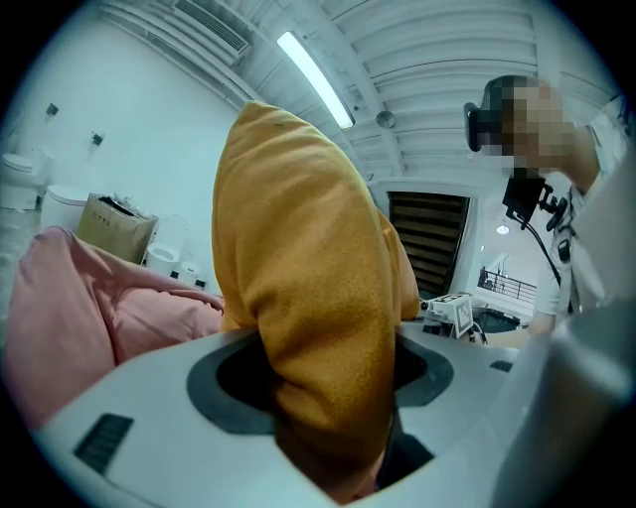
- What's the depth of the surface at (414, 340) in this frame? Report lengths in m.
- Approximately 0.08 metres.
- What's the depth of the surface at (436, 143) in this frame? Report lengths in m.
- Approximately 1.29 metres.
- What's the depth of the surface at (397, 215) in this frame? Report lengths in m.
- Approximately 2.58 metres.
- What's the depth of the surface at (431, 178) in this frame? Report lengths in m.
- Approximately 1.63 metres.
- What's the depth of the surface at (378, 182) in this frame? Report lengths in m.
- Approximately 2.16 metres.
- What's the depth of the surface at (202, 277) in this frame? Report lengths in m.
- Approximately 1.70 metres.
